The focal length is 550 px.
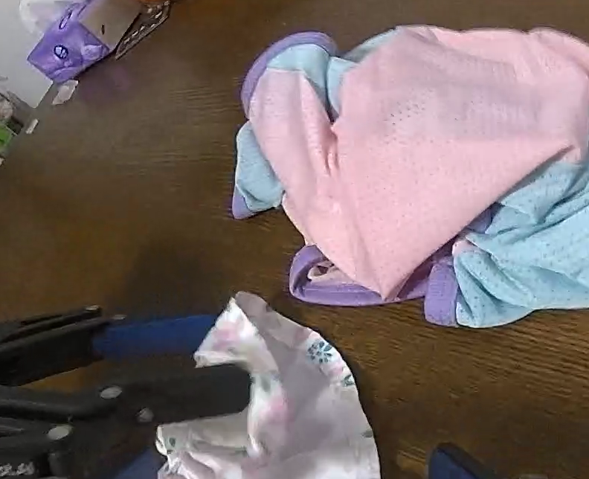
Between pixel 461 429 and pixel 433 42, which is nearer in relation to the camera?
pixel 461 429

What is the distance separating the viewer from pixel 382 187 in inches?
7.73

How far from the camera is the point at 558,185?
0.165 metres

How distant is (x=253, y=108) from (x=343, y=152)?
0.081 metres

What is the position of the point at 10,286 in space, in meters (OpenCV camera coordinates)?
(-0.271, 0.038, 0.479)

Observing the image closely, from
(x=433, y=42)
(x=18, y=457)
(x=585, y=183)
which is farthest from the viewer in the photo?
(x=433, y=42)

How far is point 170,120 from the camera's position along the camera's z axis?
42.8 centimetres

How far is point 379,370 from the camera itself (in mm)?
202

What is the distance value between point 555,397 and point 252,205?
0.582ft

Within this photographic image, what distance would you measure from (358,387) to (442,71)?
0.407ft

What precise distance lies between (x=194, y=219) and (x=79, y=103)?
393mm

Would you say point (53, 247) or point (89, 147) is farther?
point (89, 147)

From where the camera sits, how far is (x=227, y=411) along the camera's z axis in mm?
190

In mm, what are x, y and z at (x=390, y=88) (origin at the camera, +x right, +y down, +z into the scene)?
(36, -58, 204)

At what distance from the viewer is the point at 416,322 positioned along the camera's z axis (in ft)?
0.665

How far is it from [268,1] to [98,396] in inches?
14.83

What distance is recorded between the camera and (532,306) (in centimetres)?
17.1

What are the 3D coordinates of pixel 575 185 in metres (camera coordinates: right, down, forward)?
(0.092, -0.020, 0.167)

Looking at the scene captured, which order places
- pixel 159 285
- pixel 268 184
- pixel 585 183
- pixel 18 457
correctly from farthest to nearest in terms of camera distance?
pixel 159 285
pixel 268 184
pixel 585 183
pixel 18 457

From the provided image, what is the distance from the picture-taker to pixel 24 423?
0.530 feet

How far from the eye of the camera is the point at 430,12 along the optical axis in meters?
0.303

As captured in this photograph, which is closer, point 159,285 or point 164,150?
point 159,285

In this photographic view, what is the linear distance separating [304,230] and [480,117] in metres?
0.099
